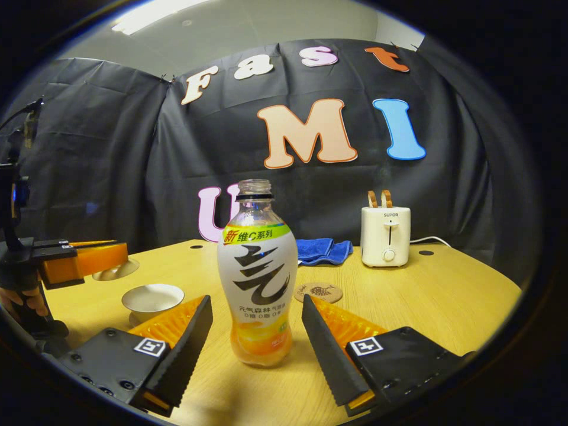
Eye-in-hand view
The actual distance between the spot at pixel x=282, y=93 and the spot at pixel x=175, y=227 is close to 1.11 m.
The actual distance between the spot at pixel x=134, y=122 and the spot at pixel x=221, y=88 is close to 0.71 m.
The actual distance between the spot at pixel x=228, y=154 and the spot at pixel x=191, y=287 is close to 0.81 m.
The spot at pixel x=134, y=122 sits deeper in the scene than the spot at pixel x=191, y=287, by 0.56 m.
